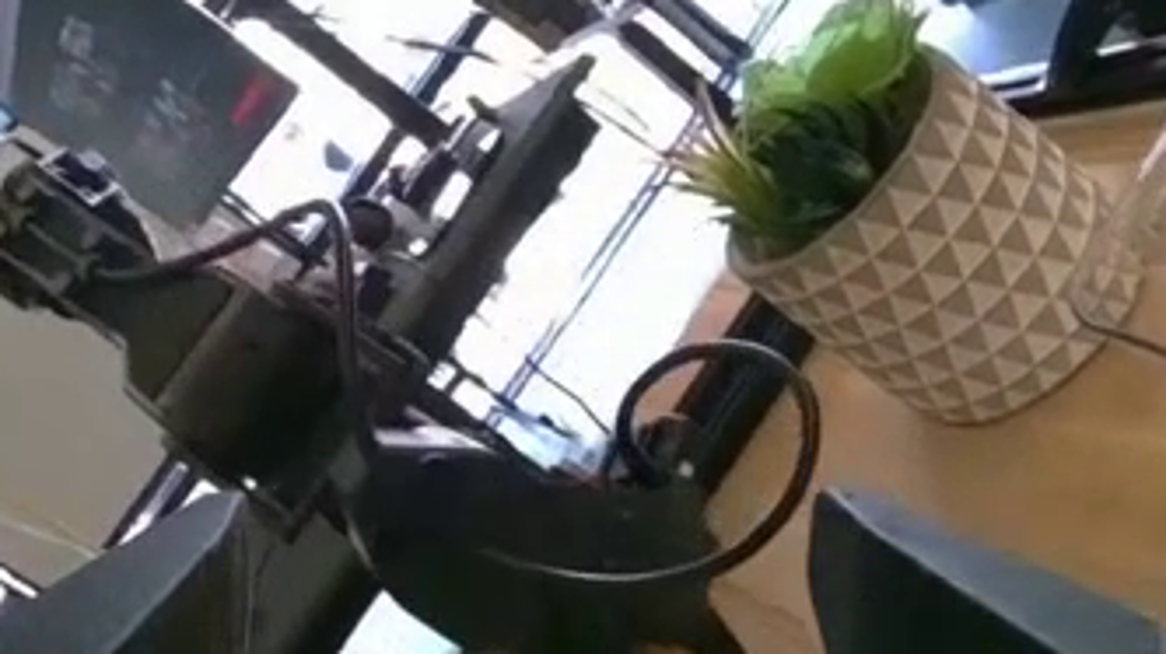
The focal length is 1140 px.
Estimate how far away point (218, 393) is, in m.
0.41
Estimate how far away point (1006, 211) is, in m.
0.46
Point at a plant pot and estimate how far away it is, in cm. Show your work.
Location: (929, 288)
Opposite edges: (849, 363), (1062, 150)
Apparent size = sqrt((1062 - 849)^2 + (363 - 150)^2) = 301 px
Physical size ≈ 12.5 cm
Distance = focal length * physical size / apparent size = 1140 * 12.5 / 301 = 47.3 cm
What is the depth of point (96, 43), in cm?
115.3
